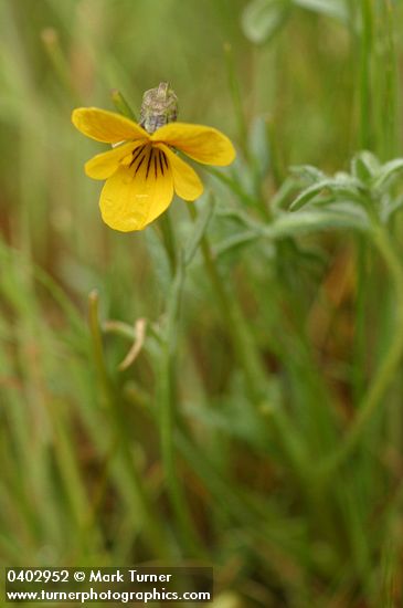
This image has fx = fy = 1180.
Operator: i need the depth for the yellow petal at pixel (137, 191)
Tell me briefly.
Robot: Depth: 144 mm.
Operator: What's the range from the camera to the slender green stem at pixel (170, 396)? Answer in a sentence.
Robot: It's roughly 161 mm from the lens.
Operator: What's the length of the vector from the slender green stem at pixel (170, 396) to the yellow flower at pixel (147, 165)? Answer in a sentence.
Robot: It's about 33 mm.
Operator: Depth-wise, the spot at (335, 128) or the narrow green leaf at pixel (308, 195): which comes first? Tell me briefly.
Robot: the narrow green leaf at pixel (308, 195)
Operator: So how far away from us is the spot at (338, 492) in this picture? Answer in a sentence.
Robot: That's 183 mm.
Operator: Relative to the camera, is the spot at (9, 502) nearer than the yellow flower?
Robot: no
